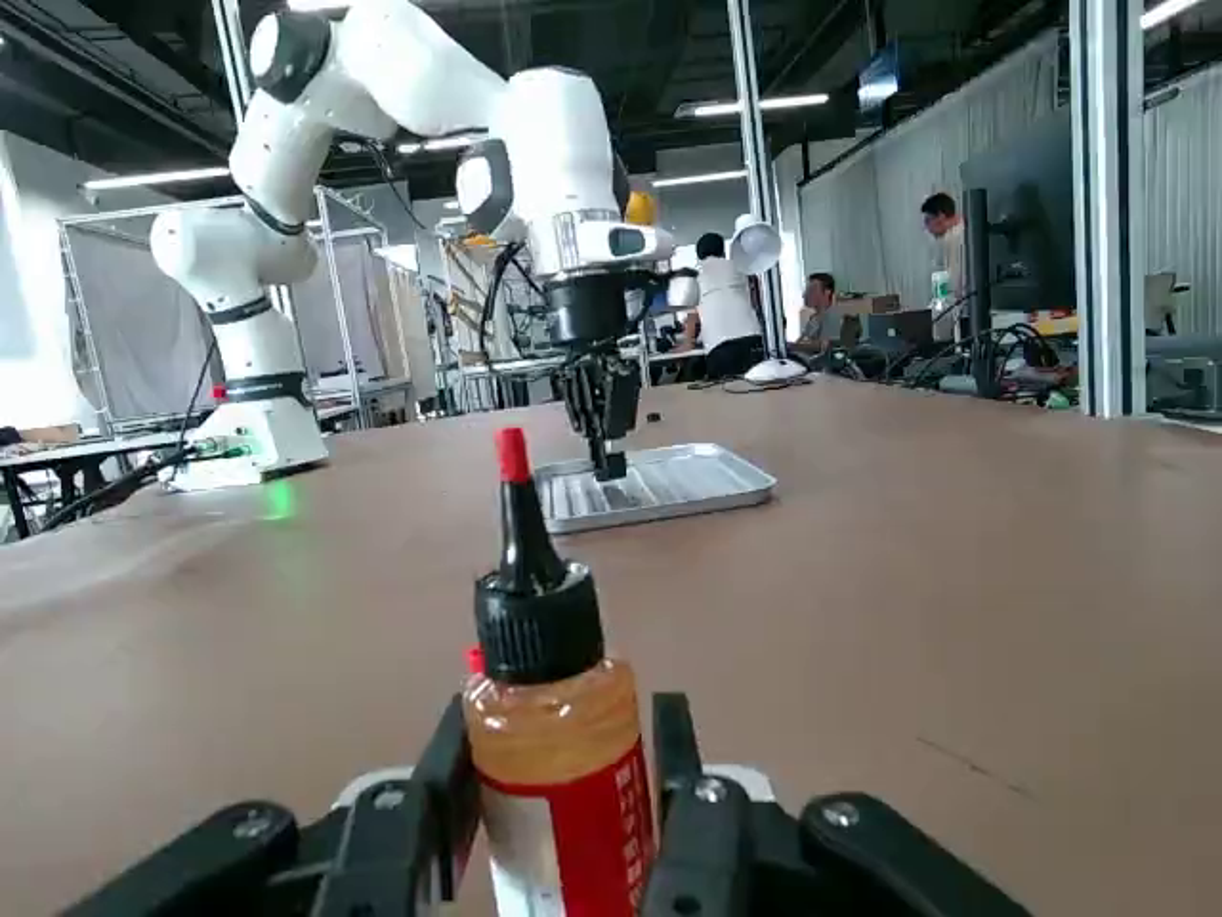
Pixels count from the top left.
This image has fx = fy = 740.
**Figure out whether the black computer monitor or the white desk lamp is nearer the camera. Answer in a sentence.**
That would be the black computer monitor.

